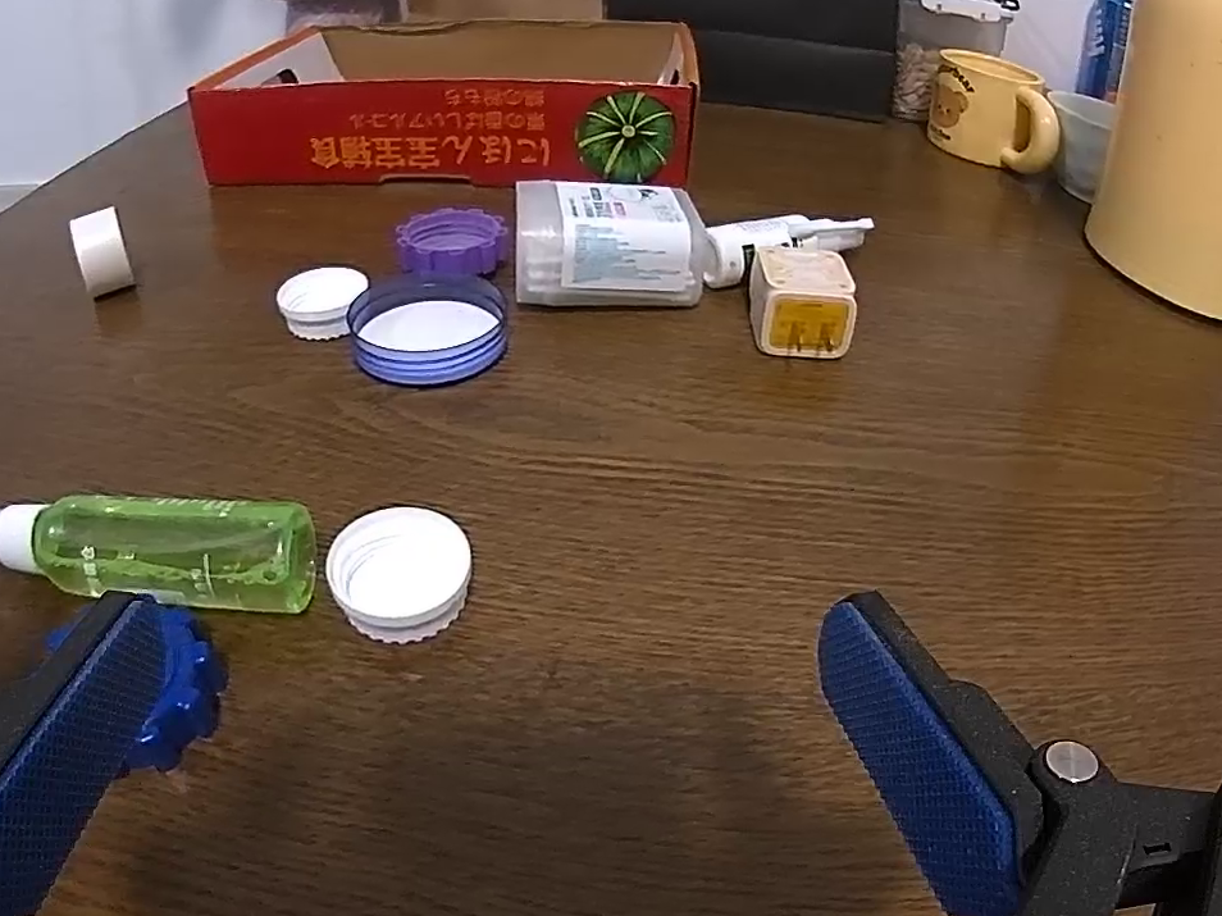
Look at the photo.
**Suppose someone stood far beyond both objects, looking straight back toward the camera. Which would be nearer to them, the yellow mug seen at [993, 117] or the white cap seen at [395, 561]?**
the yellow mug

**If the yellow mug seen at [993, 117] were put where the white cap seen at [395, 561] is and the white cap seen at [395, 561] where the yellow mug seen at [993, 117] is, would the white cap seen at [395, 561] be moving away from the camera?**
yes

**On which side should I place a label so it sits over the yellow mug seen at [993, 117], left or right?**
right

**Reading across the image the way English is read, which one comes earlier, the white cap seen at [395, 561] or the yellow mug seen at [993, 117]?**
the white cap

